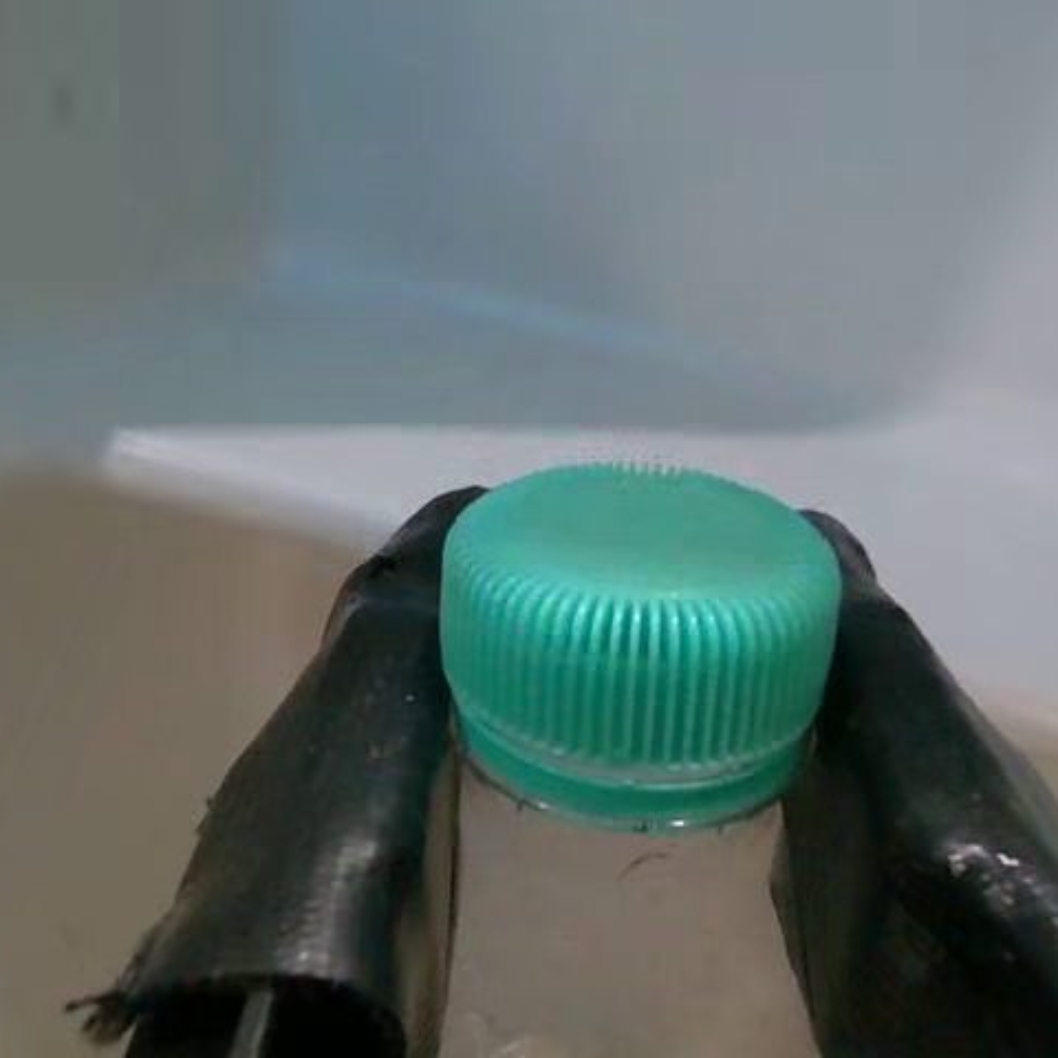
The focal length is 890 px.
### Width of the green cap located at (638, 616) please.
~2.8 centimetres

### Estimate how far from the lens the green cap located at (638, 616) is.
~5.9 centimetres

